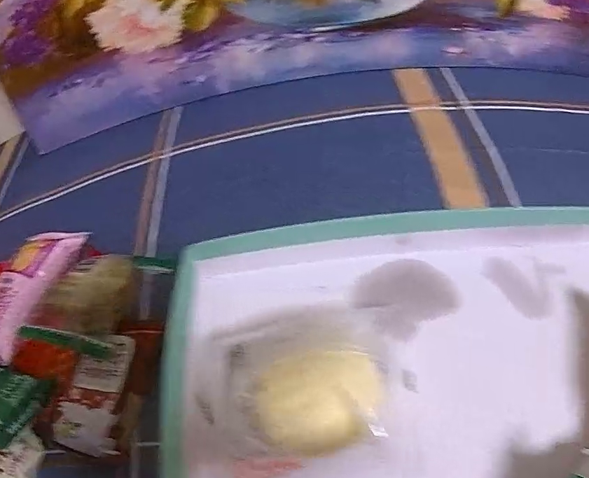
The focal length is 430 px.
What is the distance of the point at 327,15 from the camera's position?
0.324 metres

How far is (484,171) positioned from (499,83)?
4.81 inches

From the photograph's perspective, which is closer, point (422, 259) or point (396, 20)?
point (422, 259)

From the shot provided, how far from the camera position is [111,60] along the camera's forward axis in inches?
13.34

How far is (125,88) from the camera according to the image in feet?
1.175

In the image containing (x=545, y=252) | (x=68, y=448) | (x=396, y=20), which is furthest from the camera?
(x=396, y=20)

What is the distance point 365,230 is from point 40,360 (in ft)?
0.684

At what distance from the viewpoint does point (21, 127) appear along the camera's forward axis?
0.444 m

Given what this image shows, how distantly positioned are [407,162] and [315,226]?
0.099 m

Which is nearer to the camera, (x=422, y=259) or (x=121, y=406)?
(x=121, y=406)

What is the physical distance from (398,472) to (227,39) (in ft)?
1.114

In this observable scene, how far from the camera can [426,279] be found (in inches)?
8.76

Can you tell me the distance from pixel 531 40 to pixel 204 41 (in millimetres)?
281

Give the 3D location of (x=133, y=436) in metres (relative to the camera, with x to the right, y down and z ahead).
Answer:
(-0.087, 0.100, 0.198)

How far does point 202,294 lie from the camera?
0.761ft

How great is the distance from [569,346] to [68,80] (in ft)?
1.426

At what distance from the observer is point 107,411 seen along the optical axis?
186mm

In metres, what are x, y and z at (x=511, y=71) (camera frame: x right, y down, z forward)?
(0.191, -0.167, 0.341)

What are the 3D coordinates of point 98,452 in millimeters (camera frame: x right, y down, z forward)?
(-100, 99, 178)

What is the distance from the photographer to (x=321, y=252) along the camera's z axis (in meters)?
0.234

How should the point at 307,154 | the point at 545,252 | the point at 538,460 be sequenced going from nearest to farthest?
1. the point at 538,460
2. the point at 545,252
3. the point at 307,154

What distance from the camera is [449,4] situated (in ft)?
1.019

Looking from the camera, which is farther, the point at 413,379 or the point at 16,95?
the point at 16,95
